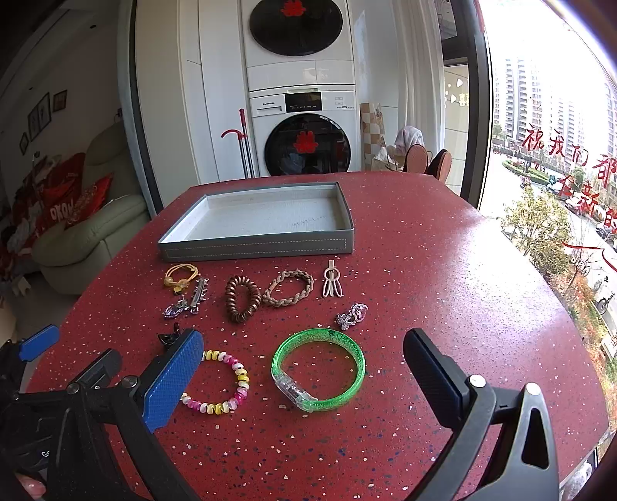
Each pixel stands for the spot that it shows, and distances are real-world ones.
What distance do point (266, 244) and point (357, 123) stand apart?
119.2cm

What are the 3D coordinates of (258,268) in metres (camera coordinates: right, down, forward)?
(-0.056, 0.007, 0.306)

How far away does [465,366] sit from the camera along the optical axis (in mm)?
162

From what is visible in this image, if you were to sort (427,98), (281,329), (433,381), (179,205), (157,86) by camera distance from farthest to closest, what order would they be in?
1. (427,98)
2. (157,86)
3. (179,205)
4. (281,329)
5. (433,381)

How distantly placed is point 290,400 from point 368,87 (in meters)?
1.58

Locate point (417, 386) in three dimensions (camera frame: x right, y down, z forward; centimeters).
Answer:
(9.4, 10.1, 15.8)

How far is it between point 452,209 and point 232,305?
17.96 inches

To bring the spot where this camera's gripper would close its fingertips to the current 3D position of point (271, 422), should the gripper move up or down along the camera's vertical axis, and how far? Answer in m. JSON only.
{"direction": "down", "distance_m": 0.083}

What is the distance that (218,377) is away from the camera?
0.18 meters

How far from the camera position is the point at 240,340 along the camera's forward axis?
21.5cm

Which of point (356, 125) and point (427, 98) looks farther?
point (356, 125)

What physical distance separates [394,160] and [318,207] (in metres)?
0.83

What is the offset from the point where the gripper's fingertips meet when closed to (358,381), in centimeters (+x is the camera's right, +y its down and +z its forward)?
(4.1, 5.1, 2.8)

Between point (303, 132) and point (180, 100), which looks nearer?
point (180, 100)

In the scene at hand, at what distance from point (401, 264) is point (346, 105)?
1189 millimetres

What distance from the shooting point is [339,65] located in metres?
0.94

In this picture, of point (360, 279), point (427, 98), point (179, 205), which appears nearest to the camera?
point (360, 279)

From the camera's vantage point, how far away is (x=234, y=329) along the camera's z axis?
226 mm

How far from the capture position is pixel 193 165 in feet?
3.31

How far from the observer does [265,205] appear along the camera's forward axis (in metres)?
0.47

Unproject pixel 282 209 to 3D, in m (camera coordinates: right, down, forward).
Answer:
(-0.038, -0.103, 0.443)

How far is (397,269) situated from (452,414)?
24.0cm

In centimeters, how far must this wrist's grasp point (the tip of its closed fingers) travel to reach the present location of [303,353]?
8.2

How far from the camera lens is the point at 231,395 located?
167 mm

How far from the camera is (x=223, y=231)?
1.291 feet

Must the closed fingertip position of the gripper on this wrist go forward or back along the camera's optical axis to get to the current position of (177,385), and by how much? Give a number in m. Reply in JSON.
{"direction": "back", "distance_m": 0.052}
